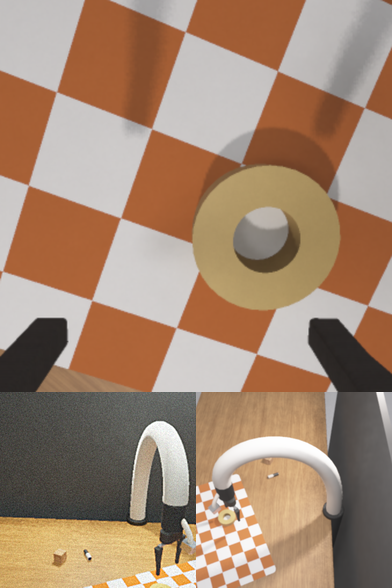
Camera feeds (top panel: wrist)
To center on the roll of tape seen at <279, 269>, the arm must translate right.
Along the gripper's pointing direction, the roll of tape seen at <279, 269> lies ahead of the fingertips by 5.2 cm.
